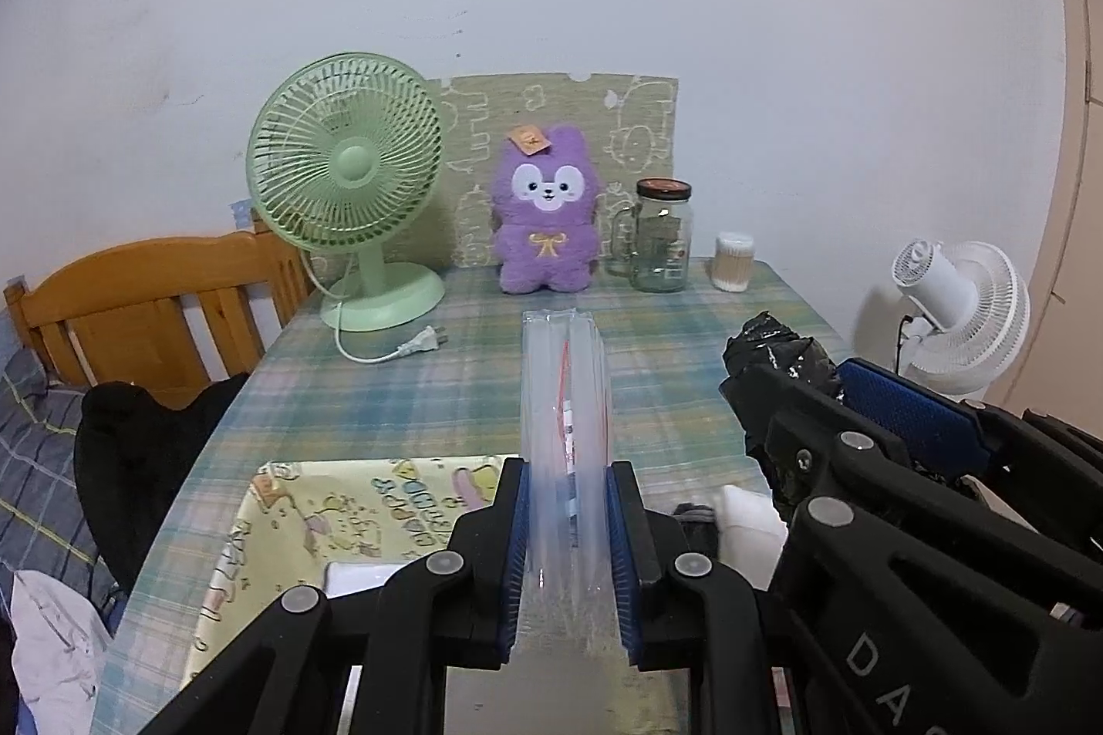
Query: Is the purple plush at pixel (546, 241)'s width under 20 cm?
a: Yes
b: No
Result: a: Yes
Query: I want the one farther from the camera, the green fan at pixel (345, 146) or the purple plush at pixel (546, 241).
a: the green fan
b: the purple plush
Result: b: the purple plush
